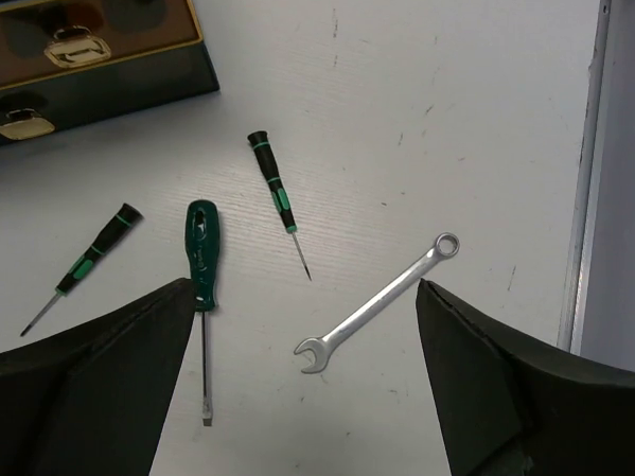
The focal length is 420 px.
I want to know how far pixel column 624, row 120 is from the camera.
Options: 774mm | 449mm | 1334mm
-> 449mm
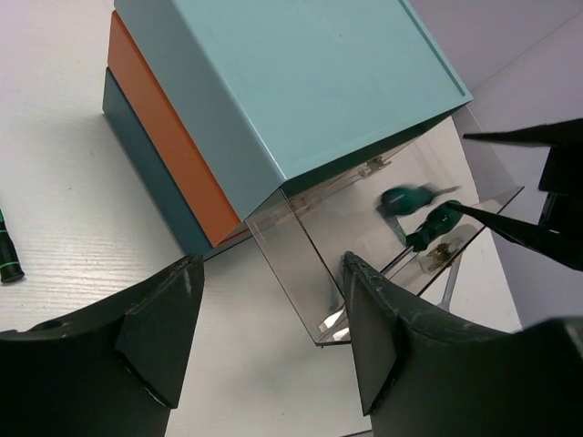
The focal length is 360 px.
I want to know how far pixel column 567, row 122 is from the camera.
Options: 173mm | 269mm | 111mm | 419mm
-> 269mm
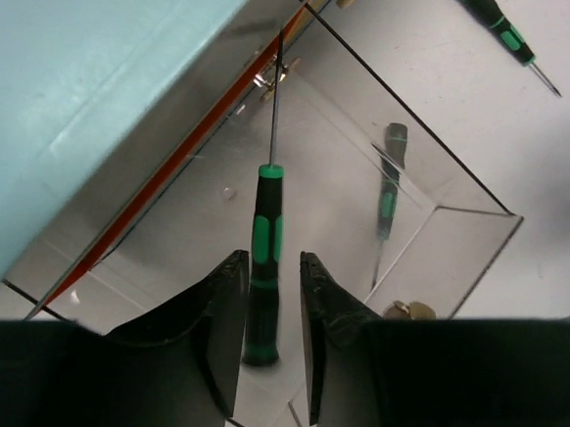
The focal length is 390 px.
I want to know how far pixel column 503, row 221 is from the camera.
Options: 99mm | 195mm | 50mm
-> 195mm
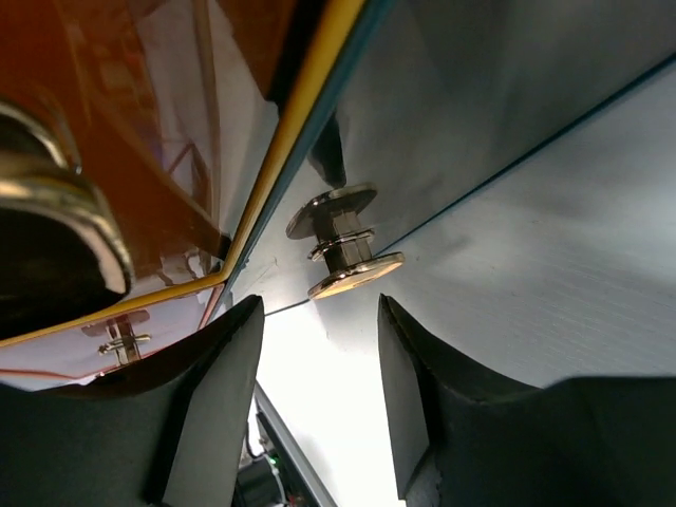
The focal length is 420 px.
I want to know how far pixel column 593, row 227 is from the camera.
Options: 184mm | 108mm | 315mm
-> 108mm
